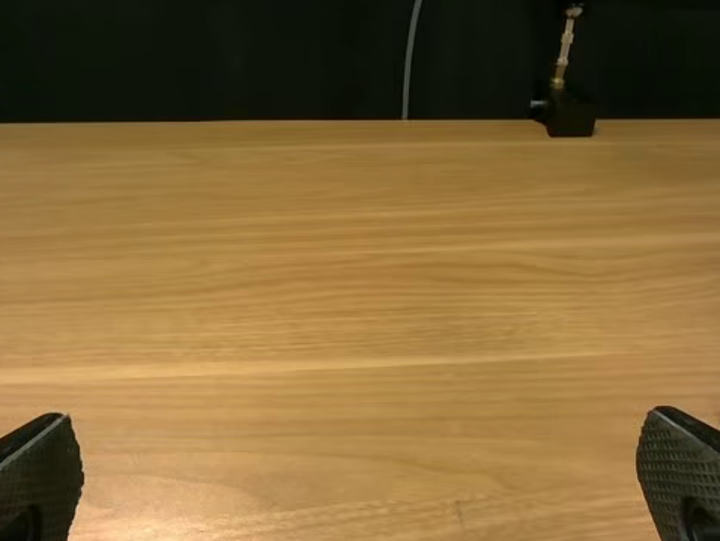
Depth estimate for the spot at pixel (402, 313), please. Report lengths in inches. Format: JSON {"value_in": 13.9}
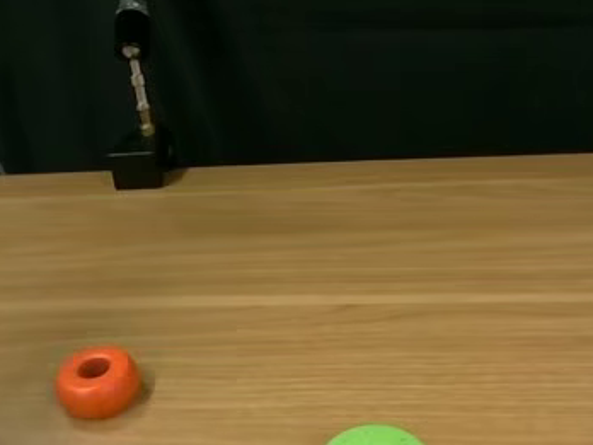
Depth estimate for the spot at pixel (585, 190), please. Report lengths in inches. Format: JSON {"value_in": 20.9}
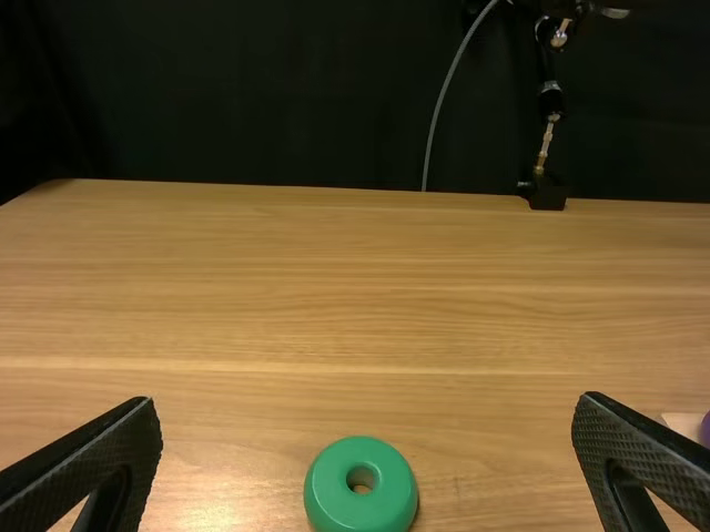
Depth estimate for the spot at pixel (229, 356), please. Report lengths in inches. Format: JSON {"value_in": 12.4}
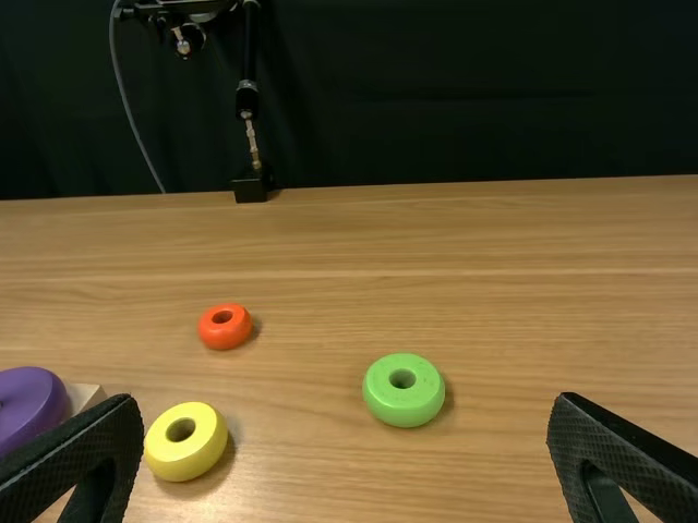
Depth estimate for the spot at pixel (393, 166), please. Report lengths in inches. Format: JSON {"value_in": 28.4}
